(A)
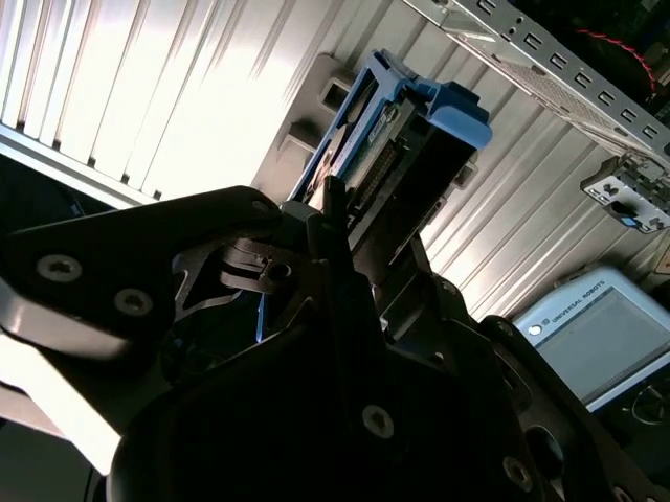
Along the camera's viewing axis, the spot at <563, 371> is 23.5 inches out.
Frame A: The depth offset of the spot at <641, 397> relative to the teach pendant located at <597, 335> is 47.5 inches.
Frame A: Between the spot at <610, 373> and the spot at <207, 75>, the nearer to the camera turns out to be the spot at <207, 75>.
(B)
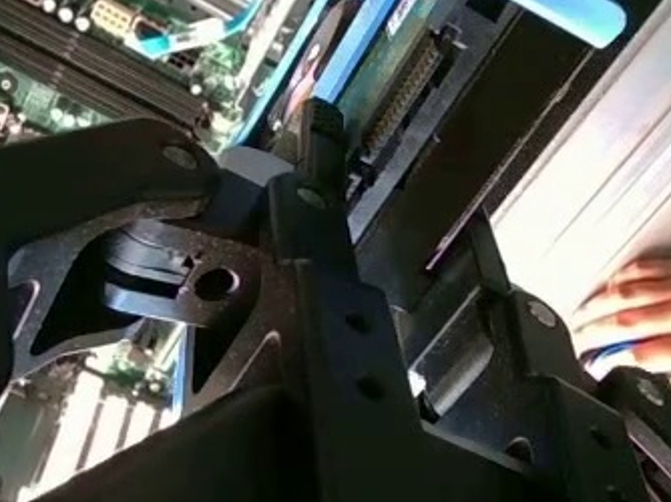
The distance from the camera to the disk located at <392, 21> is 6.1 inches.
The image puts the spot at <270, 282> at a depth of 4.1 inches.
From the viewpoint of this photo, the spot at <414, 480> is 3.0 inches away.
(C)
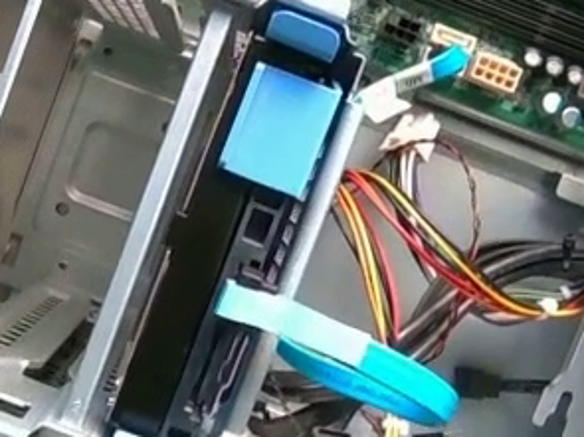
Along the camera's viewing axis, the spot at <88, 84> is 12.7 inches out.
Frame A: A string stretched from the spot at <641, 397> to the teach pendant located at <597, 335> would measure 64.2 inches.
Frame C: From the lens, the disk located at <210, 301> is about 7.3 inches away.
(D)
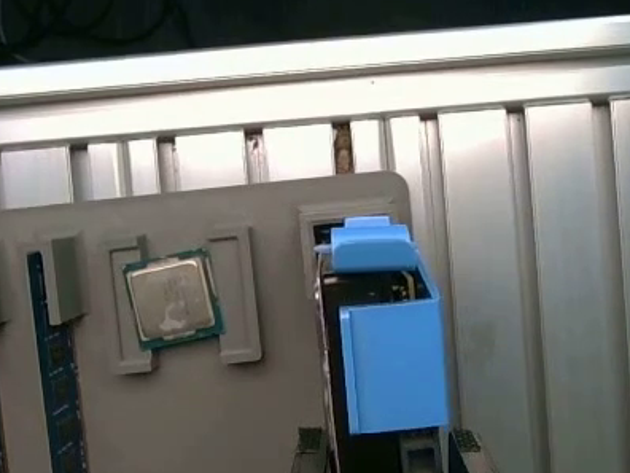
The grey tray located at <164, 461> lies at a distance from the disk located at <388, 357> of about 7.7 inches.
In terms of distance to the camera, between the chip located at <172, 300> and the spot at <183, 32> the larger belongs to the spot at <183, 32>.
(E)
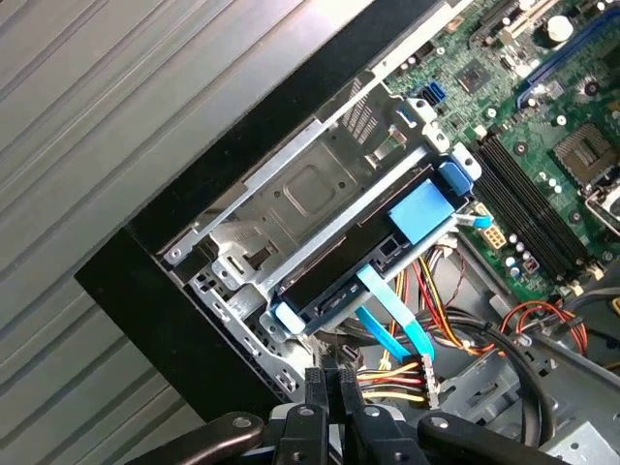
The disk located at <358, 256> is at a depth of 7.5 inches.
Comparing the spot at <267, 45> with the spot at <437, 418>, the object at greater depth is the spot at <267, 45>.
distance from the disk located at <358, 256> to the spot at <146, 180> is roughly 9.4 inches
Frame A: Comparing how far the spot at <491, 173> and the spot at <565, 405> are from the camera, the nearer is the spot at <565, 405>.
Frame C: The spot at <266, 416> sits 10.9 inches from the camera.
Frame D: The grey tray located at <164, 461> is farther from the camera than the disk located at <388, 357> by 6.3 inches.
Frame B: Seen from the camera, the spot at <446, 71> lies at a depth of 5.2 inches.
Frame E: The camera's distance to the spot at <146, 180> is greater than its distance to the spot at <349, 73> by 7.1 inches.
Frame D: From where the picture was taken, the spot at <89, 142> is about 11.4 inches away.
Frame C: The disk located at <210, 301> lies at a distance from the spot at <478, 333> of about 7.5 inches.
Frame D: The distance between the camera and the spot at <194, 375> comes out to 11.2 inches.
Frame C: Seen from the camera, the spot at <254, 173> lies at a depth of 7.1 inches.
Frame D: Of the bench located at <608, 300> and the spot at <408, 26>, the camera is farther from the spot at <408, 26>.
